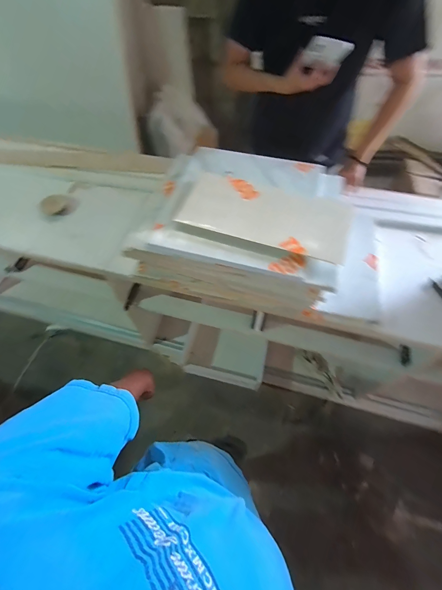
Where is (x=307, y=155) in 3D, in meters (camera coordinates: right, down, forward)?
(0.332, -0.536, 1.111)

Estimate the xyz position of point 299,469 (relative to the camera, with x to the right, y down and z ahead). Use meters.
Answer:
(0.349, 0.777, 1.354)

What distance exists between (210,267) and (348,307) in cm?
39.7

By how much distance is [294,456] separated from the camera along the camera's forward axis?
1.38 metres

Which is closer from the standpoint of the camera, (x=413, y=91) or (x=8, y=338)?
(x=413, y=91)

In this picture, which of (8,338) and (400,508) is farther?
(8,338)

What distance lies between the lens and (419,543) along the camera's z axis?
1.31 metres

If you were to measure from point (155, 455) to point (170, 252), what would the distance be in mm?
420

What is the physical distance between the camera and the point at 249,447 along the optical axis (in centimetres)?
141.2

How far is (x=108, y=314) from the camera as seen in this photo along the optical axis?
5.145 ft

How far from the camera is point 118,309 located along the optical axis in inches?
60.94

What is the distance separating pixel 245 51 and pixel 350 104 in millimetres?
405

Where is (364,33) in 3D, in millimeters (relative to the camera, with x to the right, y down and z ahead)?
(432, -786, 862)

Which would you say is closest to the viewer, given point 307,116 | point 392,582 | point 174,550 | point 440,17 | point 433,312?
point 174,550

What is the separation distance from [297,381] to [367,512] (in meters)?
0.56

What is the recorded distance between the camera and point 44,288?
170.1cm

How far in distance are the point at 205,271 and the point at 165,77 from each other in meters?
1.93

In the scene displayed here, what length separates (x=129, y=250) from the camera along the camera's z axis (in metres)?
0.71

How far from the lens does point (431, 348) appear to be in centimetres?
86.5

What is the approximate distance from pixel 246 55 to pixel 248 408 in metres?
1.47

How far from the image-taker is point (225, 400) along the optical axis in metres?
1.44

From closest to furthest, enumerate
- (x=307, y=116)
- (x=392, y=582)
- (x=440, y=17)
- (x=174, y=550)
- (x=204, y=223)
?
(x=174, y=550), (x=204, y=223), (x=307, y=116), (x=392, y=582), (x=440, y=17)

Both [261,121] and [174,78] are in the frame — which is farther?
[174,78]
